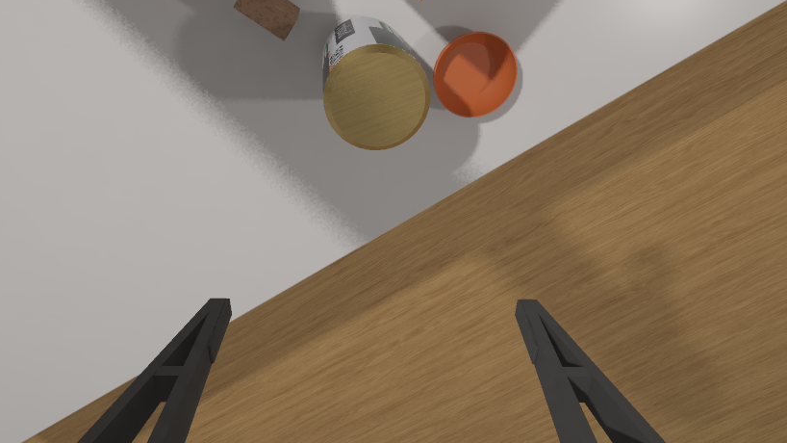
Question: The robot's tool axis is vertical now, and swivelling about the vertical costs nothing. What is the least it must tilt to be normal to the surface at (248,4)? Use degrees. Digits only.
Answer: 0

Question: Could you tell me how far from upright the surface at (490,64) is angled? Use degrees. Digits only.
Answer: 88

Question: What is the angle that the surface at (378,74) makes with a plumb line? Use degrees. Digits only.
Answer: 90

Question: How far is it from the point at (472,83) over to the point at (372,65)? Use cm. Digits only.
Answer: 15.9

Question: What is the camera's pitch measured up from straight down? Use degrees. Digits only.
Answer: 30

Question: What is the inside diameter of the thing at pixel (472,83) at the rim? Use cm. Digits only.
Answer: 6.6

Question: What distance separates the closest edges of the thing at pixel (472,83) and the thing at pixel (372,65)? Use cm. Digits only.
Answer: 2.1

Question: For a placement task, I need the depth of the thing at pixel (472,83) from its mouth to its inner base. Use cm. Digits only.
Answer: 2.1

